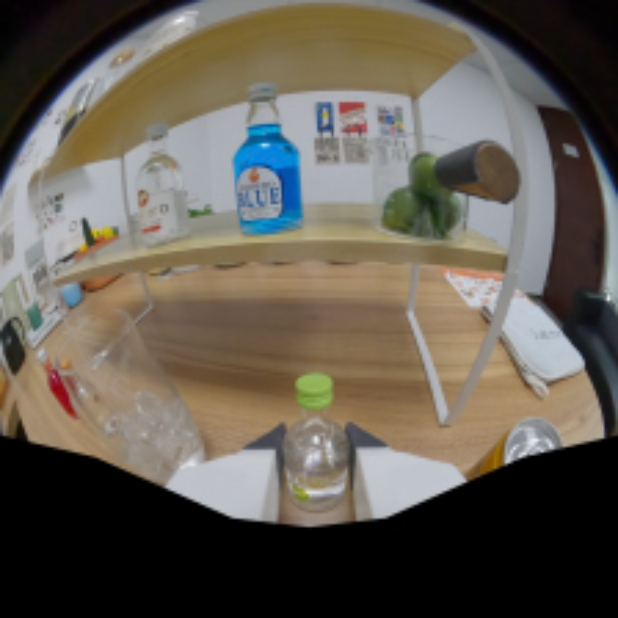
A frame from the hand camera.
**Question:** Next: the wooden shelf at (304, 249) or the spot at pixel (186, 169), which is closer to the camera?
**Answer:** the wooden shelf at (304, 249)

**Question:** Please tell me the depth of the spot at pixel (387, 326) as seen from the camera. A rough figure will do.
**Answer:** 32 cm

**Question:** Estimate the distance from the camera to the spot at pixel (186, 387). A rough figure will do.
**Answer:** 24 cm

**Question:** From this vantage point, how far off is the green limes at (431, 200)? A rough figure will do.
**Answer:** 9 cm

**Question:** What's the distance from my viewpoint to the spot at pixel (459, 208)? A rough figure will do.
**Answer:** 10 cm

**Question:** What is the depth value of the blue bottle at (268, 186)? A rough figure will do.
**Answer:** 11 cm

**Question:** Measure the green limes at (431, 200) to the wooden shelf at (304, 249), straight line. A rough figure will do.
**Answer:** 7 cm

